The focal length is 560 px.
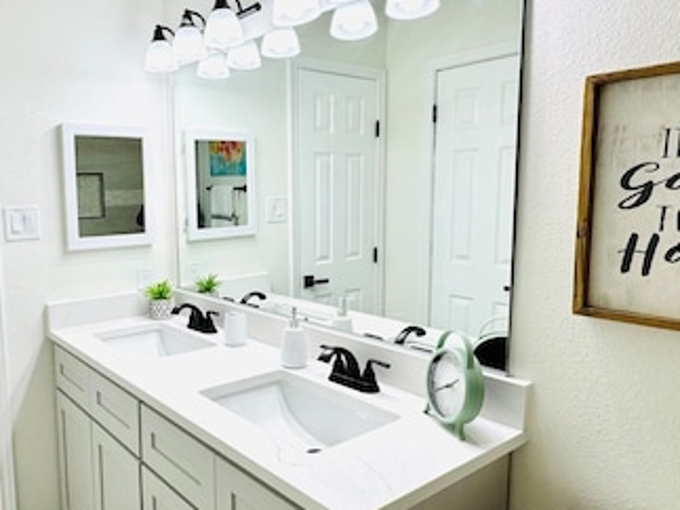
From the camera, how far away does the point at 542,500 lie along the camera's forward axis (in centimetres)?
141

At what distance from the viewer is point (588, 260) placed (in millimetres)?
1294

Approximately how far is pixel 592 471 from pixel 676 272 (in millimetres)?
455

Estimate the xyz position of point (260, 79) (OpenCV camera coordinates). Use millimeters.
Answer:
(-305, -634, 1992)

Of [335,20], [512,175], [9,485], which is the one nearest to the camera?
[512,175]

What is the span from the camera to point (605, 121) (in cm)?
126

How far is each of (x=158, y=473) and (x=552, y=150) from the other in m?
1.27

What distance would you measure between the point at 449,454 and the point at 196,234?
4.75 ft

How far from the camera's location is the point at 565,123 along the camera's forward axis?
132 centimetres

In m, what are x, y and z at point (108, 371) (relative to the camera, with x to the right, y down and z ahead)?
(-0.73, 0.36, 1.62)

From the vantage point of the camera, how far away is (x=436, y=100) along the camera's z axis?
1542mm

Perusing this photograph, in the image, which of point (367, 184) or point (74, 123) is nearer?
point (367, 184)

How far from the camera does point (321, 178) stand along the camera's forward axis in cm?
185

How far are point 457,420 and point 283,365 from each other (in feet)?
1.91

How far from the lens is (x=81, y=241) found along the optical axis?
2.11 metres

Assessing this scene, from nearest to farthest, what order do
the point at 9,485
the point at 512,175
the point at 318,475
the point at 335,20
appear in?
the point at 318,475, the point at 512,175, the point at 335,20, the point at 9,485

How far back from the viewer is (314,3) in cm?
166

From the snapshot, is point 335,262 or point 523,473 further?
point 335,262

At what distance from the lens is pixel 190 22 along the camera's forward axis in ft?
6.74

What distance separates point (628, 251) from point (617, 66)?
14.5 inches

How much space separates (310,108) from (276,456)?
44.9 inches

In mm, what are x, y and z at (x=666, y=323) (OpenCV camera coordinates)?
(592, 130, 1211)

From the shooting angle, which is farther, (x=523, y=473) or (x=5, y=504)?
(x=5, y=504)
